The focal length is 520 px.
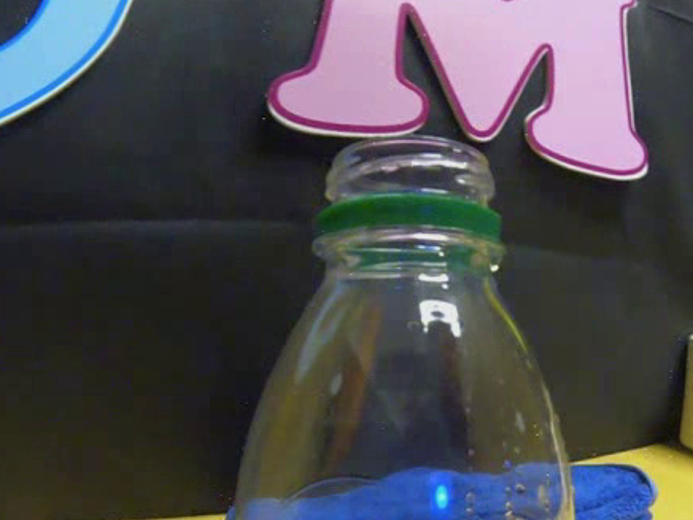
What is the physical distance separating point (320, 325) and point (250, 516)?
0.038 m

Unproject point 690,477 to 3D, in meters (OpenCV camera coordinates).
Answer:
(0.365, 0.236, 0.398)

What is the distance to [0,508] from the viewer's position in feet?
1.027

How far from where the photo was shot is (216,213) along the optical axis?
0.352 m

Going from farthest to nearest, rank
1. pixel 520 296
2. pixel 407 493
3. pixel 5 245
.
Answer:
pixel 520 296 → pixel 5 245 → pixel 407 493

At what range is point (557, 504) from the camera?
0.066m

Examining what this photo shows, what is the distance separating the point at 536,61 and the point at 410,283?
425mm

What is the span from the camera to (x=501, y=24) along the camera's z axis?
0.399 meters

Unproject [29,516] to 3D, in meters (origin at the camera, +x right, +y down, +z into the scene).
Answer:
(-0.281, 0.220, 0.320)

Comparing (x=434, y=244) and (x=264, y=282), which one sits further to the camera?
(x=264, y=282)

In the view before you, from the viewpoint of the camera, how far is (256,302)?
14.30 inches

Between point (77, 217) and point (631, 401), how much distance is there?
56.9 cm

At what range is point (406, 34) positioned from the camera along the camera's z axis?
1.240 ft

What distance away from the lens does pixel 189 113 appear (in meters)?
0.341

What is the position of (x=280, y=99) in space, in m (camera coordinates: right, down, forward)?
(-0.048, -0.135, 0.355)

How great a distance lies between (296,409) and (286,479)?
0.012m

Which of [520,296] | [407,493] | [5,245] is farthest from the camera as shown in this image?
[520,296]

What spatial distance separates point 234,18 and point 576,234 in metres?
0.358

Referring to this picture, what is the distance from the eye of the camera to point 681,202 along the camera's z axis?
476 millimetres

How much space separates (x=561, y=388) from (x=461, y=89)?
1.078 feet

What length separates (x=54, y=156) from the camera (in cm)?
31.6

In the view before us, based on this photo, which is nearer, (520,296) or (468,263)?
(468,263)
